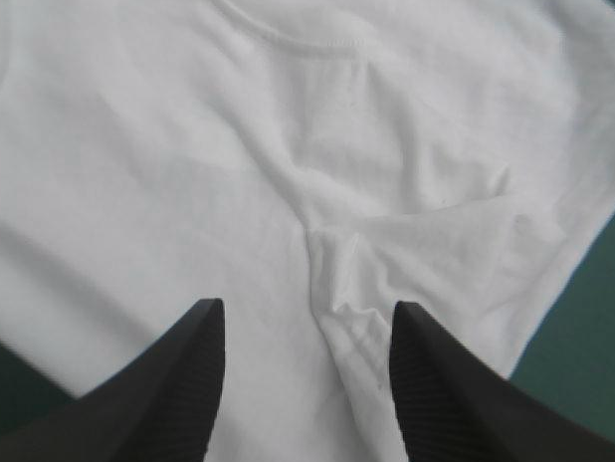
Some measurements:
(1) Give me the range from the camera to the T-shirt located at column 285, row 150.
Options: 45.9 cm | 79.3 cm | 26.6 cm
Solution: 26.6 cm
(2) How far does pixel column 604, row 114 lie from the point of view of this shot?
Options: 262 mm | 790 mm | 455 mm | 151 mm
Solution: 262 mm
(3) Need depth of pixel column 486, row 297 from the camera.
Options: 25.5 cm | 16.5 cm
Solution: 25.5 cm
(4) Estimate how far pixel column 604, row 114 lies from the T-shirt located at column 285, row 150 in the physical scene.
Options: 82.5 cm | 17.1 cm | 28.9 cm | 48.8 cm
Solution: 17.1 cm
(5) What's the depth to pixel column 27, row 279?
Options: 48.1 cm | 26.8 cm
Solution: 26.8 cm
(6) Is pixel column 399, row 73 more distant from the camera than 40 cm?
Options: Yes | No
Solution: No
